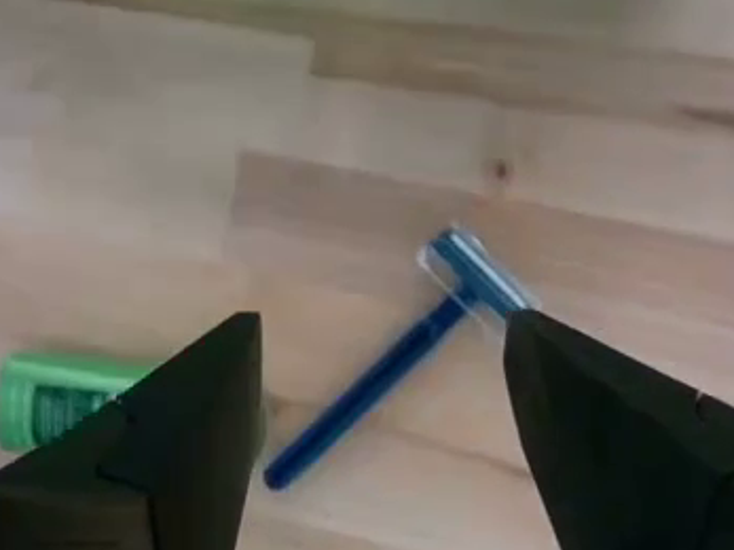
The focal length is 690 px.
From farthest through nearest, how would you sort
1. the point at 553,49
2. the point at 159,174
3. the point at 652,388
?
1. the point at 159,174
2. the point at 553,49
3. the point at 652,388

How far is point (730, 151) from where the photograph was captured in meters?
0.231

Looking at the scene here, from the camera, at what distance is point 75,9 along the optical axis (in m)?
0.252

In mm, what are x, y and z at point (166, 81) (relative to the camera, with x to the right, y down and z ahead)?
(-76, -73, 251)

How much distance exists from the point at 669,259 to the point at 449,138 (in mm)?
85

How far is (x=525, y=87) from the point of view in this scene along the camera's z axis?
0.236 metres

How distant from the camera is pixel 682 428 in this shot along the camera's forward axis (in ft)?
0.228

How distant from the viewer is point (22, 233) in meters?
0.266

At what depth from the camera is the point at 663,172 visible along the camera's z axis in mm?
234

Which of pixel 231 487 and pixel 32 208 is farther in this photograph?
pixel 32 208

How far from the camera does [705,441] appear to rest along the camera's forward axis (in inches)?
2.65

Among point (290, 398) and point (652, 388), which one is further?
point (290, 398)

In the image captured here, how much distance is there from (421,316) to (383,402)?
1.38 inches

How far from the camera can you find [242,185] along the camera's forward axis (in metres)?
0.252

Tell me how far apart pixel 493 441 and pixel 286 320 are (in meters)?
0.086

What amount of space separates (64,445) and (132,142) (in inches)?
8.30

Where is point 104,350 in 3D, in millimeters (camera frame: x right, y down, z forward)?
(-103, 29, 267)

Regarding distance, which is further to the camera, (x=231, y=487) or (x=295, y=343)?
(x=295, y=343)

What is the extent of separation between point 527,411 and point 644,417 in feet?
0.093

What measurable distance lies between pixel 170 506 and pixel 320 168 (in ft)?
0.639

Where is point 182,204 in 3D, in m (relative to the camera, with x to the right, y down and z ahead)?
(-0.070, -0.027, 0.256)

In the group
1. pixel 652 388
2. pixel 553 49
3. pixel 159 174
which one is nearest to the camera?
pixel 652 388

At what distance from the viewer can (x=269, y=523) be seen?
267 millimetres
